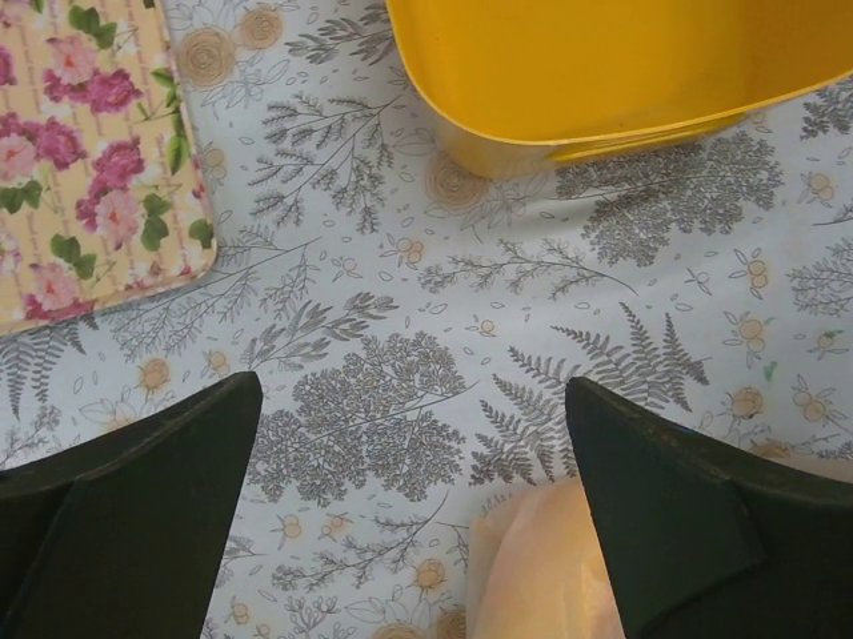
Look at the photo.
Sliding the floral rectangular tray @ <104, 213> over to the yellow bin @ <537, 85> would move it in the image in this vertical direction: up.
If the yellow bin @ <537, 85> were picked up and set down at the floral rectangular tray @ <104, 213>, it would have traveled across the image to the left.
